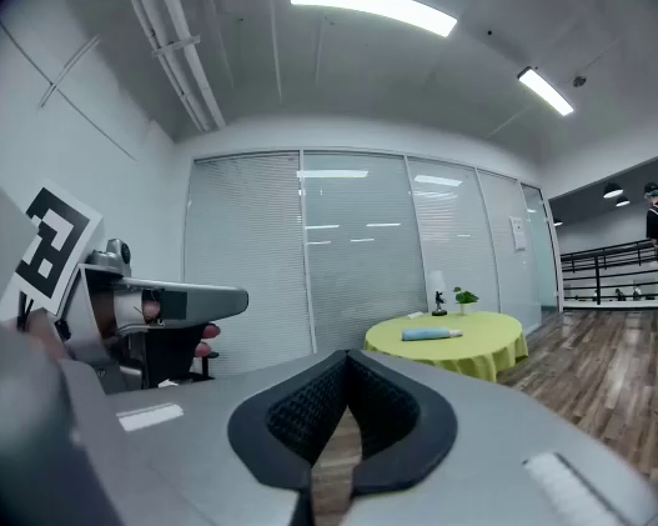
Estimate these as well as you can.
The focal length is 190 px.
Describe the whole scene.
A gripper with dark jaws is in the foreground of an indoor room with white walls and ceiling lights. Beyond it are glass partitions with blinds and a round table with a yellow-green cloth, holding a small plant and a few other items. To the right, a wood-look floor leads to an open area with dark railings.
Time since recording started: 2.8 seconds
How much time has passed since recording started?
2.8 seconds have passed since recording started.
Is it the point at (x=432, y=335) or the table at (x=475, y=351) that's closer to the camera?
the table
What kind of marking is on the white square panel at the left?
It has a blocky black-and-white pattern, like a printed visual marker.
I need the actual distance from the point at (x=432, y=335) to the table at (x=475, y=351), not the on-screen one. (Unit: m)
0.28 metres
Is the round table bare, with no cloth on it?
No, the round table is covered with a cloth.
